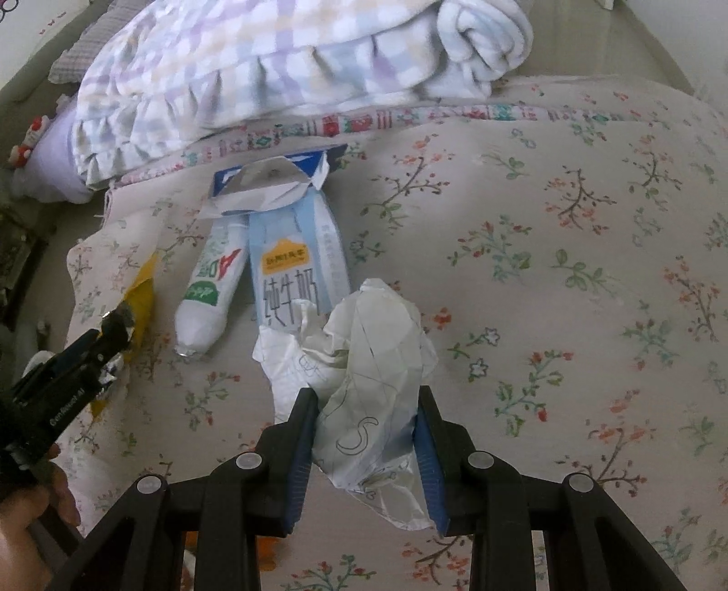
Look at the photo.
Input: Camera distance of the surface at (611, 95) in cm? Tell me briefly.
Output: About 21.4 cm from the camera.
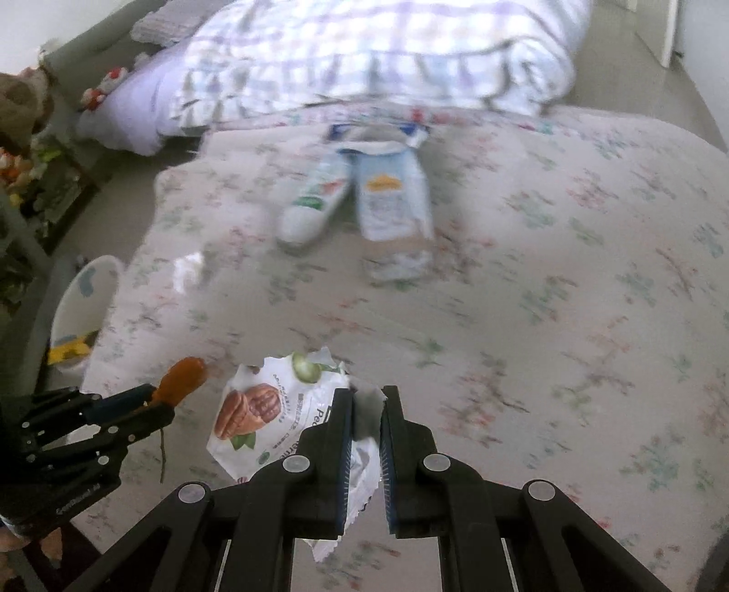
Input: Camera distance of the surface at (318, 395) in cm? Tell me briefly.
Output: About 11.7 cm from the camera.
